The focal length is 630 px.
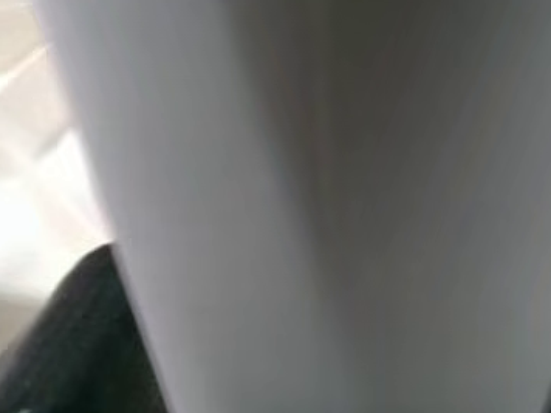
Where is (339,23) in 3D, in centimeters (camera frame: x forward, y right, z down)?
(4.1, 0.4, -1.2)

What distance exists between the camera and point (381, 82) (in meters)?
0.043

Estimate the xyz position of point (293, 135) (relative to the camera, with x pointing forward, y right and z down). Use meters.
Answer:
(0.047, 0.001, -0.005)

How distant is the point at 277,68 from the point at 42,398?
0.039 metres

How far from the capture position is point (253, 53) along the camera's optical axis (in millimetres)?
44

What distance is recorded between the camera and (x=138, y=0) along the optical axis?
4.9cm

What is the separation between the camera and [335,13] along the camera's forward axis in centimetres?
4.1

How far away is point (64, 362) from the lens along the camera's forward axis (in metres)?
0.064

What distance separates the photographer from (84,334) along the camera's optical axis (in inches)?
2.61

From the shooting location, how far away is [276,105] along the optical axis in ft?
0.151

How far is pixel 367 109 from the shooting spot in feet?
0.145
